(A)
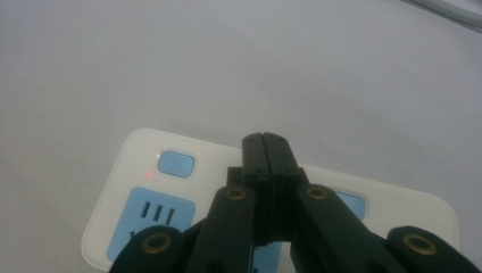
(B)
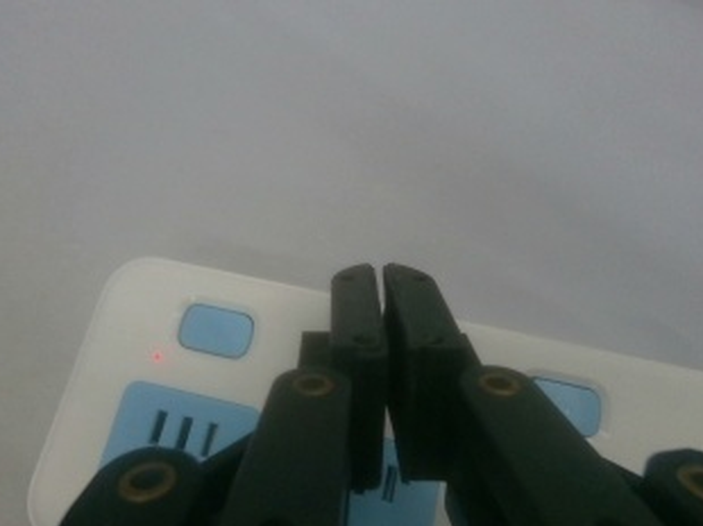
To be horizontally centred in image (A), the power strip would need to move right.
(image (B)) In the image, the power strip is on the left.
